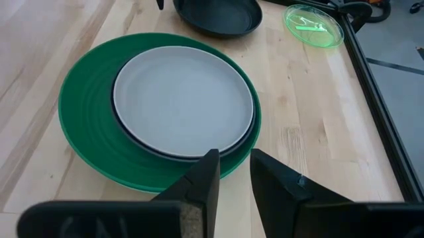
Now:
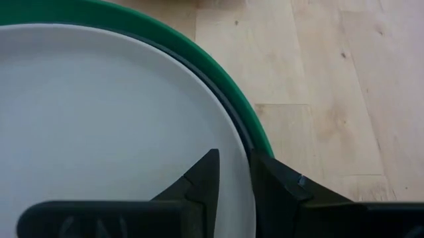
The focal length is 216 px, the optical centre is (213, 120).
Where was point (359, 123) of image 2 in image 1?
[292, 104]
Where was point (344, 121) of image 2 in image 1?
[286, 103]
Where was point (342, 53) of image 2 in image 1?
[288, 76]
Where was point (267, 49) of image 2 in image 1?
[255, 70]
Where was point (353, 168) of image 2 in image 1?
[287, 120]
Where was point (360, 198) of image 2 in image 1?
[288, 130]
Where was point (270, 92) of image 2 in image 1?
[255, 87]
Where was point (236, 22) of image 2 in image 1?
[242, 56]
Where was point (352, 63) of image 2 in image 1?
[292, 82]
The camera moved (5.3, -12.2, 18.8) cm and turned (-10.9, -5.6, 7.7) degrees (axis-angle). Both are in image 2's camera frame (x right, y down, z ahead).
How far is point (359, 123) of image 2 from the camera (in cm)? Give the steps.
Same point in image 1: (292, 104)
Lens distortion: small
Corrected for the turn = (292, 104) rotated by (10.9, 5.6, -7.7) degrees = (315, 47)
Shift in y = 47 − 123 = -76 px
Pixels from centre = 47 − 120 = -73 px
Depth = (focal length × move down − pixels from centre × move ahead) ÷ shift = (216 × (-12.2) − (-73) × 18.8) ÷ (-76) = (-2635.2 − (-1372.4)) ÷ (-76) = -1262.8 ÷ (-76) = 16.6 cm
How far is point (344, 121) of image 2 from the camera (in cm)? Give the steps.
Same point in image 1: (286, 103)
Lens distortion: small
Corrected for the turn = (286, 103) rotated by (10.9, 5.6, -7.7) degrees = (308, 47)
Shift in y = 47 − 121 = -74 px
Pixels from centre = 47 − 120 = -73 px
Depth = (focal length × move down − pixels from centre × move ahead) ÷ shift = (216 × (-12.2) − (-73) × 18.8) ÷ (-74) = (-2635.2 − (-1372.4)) ÷ (-74) = -1262.8 ÷ (-74) = 17.1 cm
